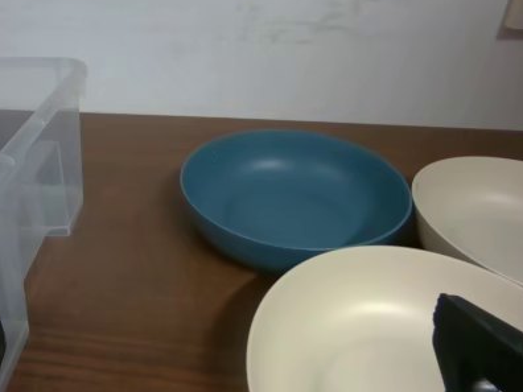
- How far left or right should I steer the arm to line up with the white bowl at x=515, y=215? Use cm.
- In the left-right direction, the white bowl at x=515, y=215 is displaced from the claw by 29.7 centimetres right.
- How far does the TCP still need to travel forward to reach the level of the white bowl at x=515, y=215? Use cm.
- In the pointing direction, the distance still to close between the jaws and the white bowl at x=515, y=215 is 28.6 centimetres.
